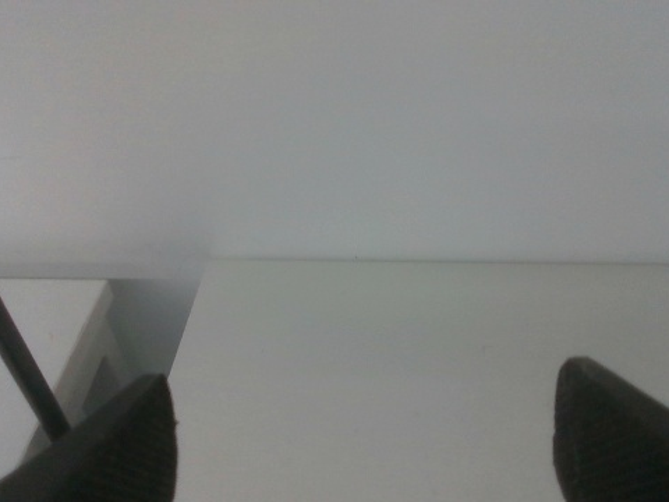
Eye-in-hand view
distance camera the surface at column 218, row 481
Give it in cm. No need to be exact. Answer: That's 50 cm.
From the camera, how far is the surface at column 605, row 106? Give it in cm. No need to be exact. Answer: About 56 cm.
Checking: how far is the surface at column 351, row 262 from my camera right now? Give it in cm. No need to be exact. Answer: It's about 70 cm away.
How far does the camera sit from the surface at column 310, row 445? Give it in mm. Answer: 520 mm, roughly.
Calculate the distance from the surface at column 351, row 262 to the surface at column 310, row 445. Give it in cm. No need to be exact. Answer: About 23 cm, straight-line.
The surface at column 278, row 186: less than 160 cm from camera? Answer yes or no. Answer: Yes.
